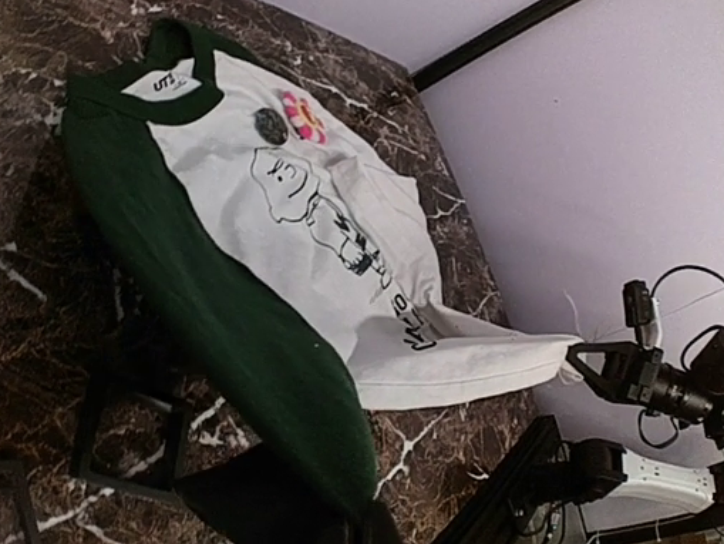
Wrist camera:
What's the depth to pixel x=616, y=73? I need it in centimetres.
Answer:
75.1 centimetres
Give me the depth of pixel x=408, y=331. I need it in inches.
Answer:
20.1 inches
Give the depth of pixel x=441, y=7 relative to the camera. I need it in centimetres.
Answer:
74.4 centimetres
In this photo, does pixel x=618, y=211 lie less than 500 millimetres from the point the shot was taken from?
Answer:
No
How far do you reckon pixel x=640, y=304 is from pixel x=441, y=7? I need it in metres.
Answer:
0.572 metres
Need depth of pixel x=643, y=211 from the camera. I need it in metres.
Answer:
0.753 metres
